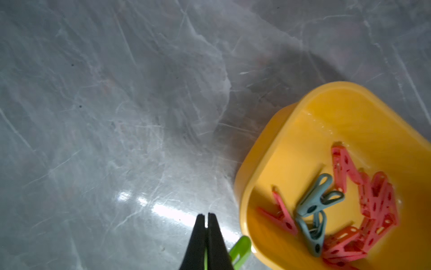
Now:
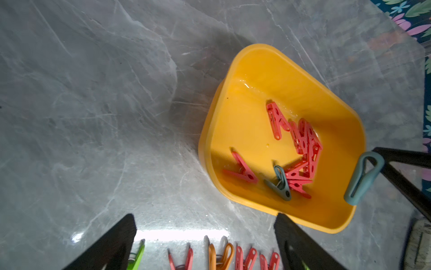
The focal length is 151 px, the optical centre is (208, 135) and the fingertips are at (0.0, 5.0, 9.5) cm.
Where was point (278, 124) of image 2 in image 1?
[344, 174]
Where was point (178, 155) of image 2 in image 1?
[213, 179]
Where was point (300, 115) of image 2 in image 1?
[379, 167]
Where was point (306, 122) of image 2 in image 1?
[386, 183]
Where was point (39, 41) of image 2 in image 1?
[115, 52]
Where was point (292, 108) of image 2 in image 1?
[370, 156]
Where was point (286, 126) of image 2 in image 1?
[355, 177]
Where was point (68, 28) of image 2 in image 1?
[139, 40]
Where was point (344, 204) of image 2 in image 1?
out of view
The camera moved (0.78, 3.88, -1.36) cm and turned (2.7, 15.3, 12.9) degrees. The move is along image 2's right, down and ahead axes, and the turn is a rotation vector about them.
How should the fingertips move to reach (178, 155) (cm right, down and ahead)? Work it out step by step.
Same point in image 1: (213, 179)
Lens distortion: small
Corrected for the turn = (213, 179) rotated by (-2.7, -15.3, -12.9) degrees = (183, 190)
Shift in y = 190 - 155 = 35 px
Pixels from centre = 190 - 135 = 55 px
Depth = (focal length * move down - pixels from centre * move ahead) / shift = (151 * 3.88 - 55 * (-1.36)) / 35 = (585.88 - (-74.8)) / 35 = 660.68 / 35 = 18.9 cm
Right of the camera ~ -3.8 cm
Down from the camera ~ 2.3 cm
Offset = (right, down, depth) - fingertips = (-3.8, 2.3, 18.9) - (0.0, 5.0, 9.5) = (-3.8, -2.7, 9.4) cm
Would the fingertips close on that exact spot? no
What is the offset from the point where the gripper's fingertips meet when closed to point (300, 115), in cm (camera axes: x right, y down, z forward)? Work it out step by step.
Same point in image 1: (379, 167)
Lens distortion: small, but non-square pixels can throw off triangulation
Estimated depth ~ 25.7 cm
Right of the camera = (x - centre x) * depth / focal length = (300 - 208) * 25.7 / 151 = 15.7 cm
Down from the camera = (y - centre y) * depth / focal length = (115 - 135) * 25.7 / 151 = -3.4 cm
Offset = (right, down, depth) - fingertips = (15.7, -3.4, 25.7) - (0.0, 5.0, 9.5) = (15.7, -8.4, 16.2) cm
Would the fingertips close on that exact spot? no
